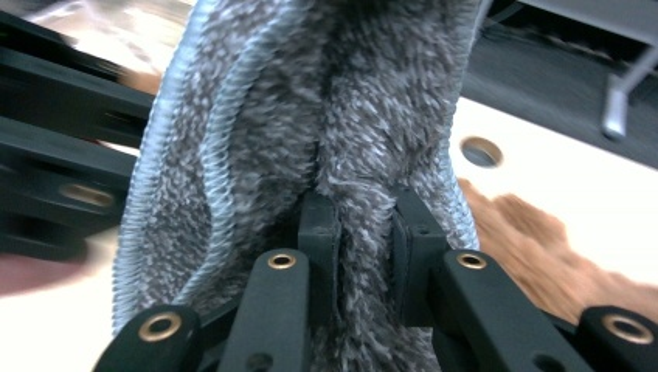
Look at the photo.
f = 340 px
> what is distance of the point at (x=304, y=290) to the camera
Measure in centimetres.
The point at (x=304, y=290) sits about 6.1 cm away.
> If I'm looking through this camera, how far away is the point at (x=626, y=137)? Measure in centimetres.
About 147.2 cm from the camera.
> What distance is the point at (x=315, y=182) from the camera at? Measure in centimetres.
Depth: 9.2 cm.
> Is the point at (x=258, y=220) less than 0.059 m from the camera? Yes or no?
No
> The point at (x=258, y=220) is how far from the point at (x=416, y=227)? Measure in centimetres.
~4.0 cm
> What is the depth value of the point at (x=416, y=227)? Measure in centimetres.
Roughly 7.6 cm from the viewpoint.
